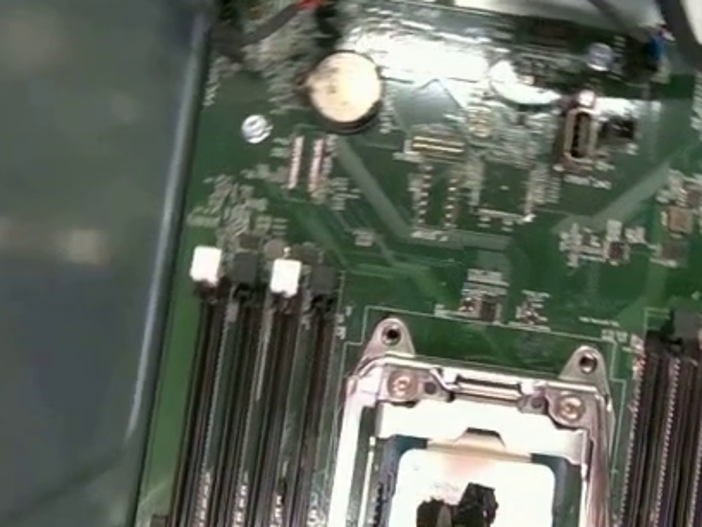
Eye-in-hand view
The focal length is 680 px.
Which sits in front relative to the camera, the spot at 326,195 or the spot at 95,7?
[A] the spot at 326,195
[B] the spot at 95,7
B
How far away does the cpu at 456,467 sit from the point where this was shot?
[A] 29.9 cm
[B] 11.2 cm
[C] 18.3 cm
C
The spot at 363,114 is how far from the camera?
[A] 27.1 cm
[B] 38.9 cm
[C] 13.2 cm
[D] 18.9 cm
D
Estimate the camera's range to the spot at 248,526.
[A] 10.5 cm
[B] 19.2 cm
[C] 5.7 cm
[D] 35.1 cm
B
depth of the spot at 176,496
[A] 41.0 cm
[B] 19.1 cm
B
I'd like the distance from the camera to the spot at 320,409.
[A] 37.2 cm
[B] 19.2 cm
B
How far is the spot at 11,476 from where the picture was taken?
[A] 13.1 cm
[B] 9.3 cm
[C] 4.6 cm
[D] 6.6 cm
A
